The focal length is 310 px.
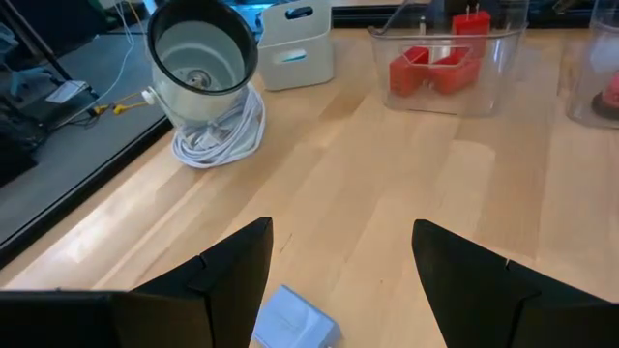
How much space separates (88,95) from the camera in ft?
9.434

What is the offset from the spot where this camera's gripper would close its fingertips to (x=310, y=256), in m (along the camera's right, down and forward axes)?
(-0.011, 0.057, 0.192)

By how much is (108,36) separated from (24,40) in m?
1.283

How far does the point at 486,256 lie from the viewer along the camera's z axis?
0.075m

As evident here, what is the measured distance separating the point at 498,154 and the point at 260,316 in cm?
29.6

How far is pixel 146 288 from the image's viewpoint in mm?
59

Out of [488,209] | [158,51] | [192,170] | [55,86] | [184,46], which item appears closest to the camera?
[488,209]

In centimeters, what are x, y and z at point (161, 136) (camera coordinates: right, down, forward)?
(-25.0, -6.7, 51.6)

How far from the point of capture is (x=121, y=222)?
1.284 feet

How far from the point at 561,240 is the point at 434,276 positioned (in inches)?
9.73

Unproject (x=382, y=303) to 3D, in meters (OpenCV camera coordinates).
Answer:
(0.058, 0.104, 0.256)

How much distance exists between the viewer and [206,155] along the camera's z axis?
1.379ft

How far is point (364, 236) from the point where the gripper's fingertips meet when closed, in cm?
20.3

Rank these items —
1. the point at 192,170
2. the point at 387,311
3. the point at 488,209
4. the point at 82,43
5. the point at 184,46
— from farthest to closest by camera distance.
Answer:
the point at 82,43
the point at 192,170
the point at 184,46
the point at 488,209
the point at 387,311

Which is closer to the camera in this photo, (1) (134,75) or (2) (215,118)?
(2) (215,118)

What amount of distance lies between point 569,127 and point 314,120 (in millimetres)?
307

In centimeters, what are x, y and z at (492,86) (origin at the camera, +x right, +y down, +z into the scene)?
(21.5, -10.8, 37.1)

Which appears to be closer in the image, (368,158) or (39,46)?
(368,158)

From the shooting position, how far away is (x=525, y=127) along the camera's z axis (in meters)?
0.361

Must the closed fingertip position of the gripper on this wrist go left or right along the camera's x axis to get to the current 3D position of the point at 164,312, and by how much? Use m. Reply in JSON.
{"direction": "left", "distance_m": 0.031}

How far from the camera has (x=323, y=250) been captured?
0.994 feet

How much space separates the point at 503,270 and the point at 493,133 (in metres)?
0.349

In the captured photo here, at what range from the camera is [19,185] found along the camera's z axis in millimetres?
2132

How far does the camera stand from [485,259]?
0.243 ft

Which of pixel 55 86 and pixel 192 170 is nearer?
pixel 192 170

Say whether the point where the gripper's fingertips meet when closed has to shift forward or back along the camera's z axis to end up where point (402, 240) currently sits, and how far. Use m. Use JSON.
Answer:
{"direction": "forward", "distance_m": 0.183}

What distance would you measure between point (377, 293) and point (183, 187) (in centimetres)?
28.6
